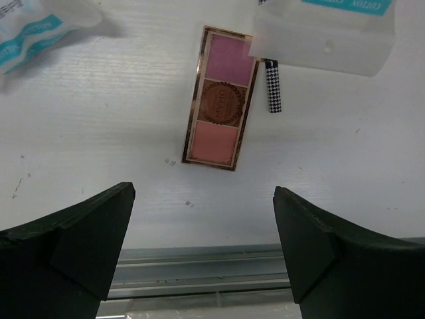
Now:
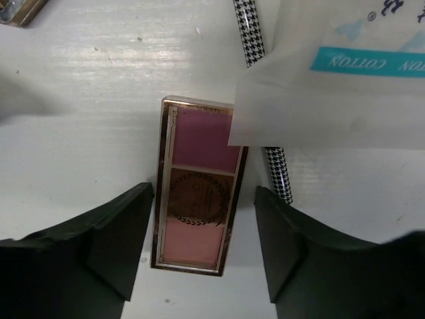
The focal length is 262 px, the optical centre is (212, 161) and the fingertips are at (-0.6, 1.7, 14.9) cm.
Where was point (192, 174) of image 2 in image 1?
[219, 83]
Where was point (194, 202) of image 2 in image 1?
[219, 105]
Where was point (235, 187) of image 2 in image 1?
[248, 95]
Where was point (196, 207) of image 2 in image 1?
[220, 109]
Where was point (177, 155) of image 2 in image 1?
[210, 68]
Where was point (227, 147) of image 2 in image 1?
[244, 65]
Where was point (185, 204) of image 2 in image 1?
[212, 106]
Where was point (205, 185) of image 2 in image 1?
[228, 91]
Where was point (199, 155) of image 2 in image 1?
[225, 69]
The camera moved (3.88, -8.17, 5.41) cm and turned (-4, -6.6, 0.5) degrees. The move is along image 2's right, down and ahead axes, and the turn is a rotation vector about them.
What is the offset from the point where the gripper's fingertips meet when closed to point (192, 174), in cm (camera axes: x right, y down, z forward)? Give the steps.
Same point in image 1: (219, 83)
Lens distortion: small
Corrected for the turn = (219, 83) rotated by (4, 6.6, -0.5) degrees = (249, 62)
Disparity in y = 62 - 174 = -112 px
Pixels from centre = 62 - 161 = -99 px
Depth = (focal length * move down - pixels from centre * move ahead) / disparity = (262 * (-8.17) - (-99) * 5.41) / (-112) = (-2140.54 - (-535.59)) / (-112) = -1604.95 / (-112) = 14.3 cm
Right of the camera = (x - centre x) * depth / focal length = (192 - 212) * 14.3 / 262 = -1.1 cm
Down from the camera = (y - centre y) * depth / focal length = (174 - 161) * 14.3 / 262 = 0.7 cm
Offset = (right, down, depth) - fingertips = (-1.1, 0.7, 14.3) - (-0.6, 1.7, 14.9) = (-0.5, -1.0, -0.6) cm
Between the fingers? maybe
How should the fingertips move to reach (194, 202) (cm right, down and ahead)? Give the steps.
Same point in image 1: (219, 105)
Lens distortion: small
Corrected for the turn = (219, 105) rotated by (4, 6.6, -0.5) degrees = (249, 85)
Disparity in y = 85 - 202 = -117 px
Pixels from centre = 85 - 161 = -76 px
Depth = (focal length * move down - pixels from centre * move ahead) / disparity = (262 * (-8.17) - (-76) * 5.41) / (-117) = (-2140.54 - (-411.16)) / (-117) = -1729.38 / (-117) = 14.8 cm
Right of the camera = (x - centre x) * depth / focal length = (194 - 212) * 14.8 / 262 = -1.0 cm
Down from the camera = (y - centre y) * depth / focal length = (202 - 161) * 14.8 / 262 = 2.3 cm
Offset = (right, down, depth) - fingertips = (-1.0, 2.3, 14.8) - (-0.6, 1.7, 14.9) = (-0.4, 0.6, -0.1) cm
Between the fingers? yes
